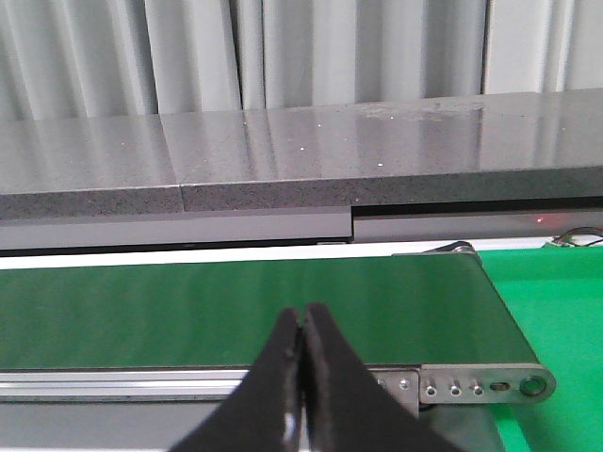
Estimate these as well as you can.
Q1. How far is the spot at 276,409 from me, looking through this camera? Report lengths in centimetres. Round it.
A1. 7 centimetres

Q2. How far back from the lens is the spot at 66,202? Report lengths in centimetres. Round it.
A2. 63 centimetres

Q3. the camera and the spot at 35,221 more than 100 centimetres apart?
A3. No

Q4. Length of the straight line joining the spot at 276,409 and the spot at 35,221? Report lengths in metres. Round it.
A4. 0.69 metres

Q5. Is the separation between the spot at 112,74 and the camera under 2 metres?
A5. Yes

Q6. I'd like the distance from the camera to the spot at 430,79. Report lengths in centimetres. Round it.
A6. 117 centimetres

